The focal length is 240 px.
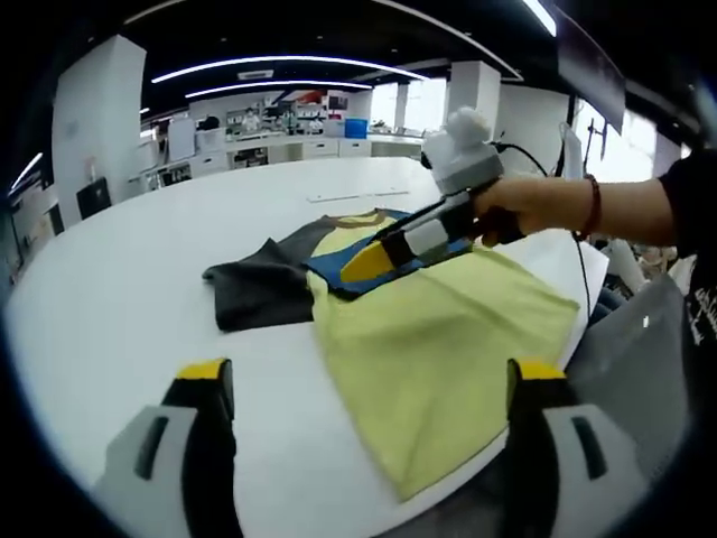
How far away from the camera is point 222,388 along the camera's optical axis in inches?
2.82

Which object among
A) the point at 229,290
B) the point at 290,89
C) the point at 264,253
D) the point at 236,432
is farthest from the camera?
the point at 290,89

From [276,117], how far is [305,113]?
29.55 inches

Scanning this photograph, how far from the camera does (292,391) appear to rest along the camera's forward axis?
17.7cm

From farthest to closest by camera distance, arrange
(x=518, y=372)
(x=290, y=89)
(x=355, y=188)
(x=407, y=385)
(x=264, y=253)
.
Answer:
(x=290, y=89)
(x=355, y=188)
(x=264, y=253)
(x=407, y=385)
(x=518, y=372)

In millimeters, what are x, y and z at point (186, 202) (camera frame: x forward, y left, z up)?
(579, 585, 202)

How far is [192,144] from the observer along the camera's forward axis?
1.606 meters

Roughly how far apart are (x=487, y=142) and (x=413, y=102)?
6.101 metres

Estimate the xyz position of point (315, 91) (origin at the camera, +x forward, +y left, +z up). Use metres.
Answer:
(5.019, 1.410, 4.687)

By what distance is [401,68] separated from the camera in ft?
13.114

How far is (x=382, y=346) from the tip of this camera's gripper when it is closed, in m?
0.107

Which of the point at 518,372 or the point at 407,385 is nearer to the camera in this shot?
the point at 518,372

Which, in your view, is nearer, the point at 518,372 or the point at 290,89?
the point at 518,372

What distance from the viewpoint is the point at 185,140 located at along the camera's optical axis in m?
1.544

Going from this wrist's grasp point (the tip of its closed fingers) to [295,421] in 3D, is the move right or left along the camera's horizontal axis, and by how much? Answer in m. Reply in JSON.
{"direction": "left", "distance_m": 0.055}

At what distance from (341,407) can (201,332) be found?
0.587 feet

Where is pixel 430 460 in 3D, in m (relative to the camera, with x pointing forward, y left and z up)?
(0.129, -0.048, -0.148)

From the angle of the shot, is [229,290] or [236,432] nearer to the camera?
[236,432]

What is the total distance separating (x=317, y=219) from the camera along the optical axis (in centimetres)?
47.2

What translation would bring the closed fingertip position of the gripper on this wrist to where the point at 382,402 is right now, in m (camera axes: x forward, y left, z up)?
(0.050, -0.015, -0.065)

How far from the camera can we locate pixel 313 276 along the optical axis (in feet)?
0.983

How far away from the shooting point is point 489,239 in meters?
0.222

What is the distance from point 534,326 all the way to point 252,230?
50.6cm

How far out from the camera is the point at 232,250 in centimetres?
36.2

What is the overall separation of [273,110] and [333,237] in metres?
6.196

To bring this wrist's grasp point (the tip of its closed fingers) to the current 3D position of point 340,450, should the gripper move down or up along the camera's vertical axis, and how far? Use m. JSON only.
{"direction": "down", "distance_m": 0.089}

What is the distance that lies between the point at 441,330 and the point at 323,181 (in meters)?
0.636
